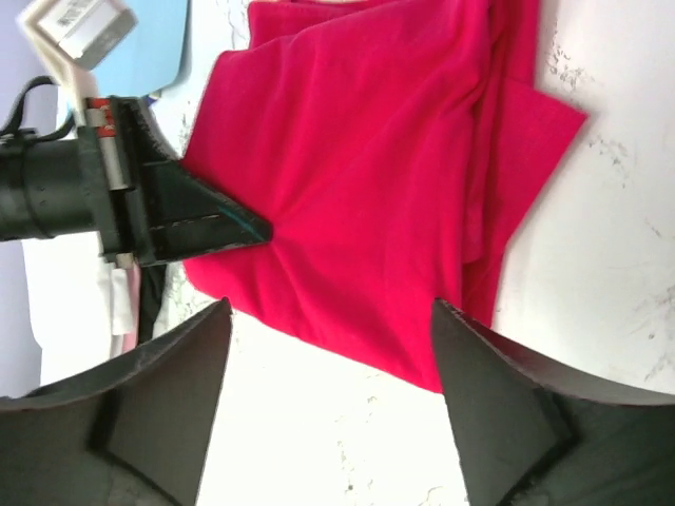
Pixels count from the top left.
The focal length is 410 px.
How much left-right adjustment before the fingers are lined up with the crimson cloth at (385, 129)?
Options: 0.032 m to the right | 0.032 m to the left
0.032 m to the right

how much further forward from the jaw tips to the crimson cloth
Options: 0.130 m | 0.215 m | 0.047 m | 0.078 m
0.130 m

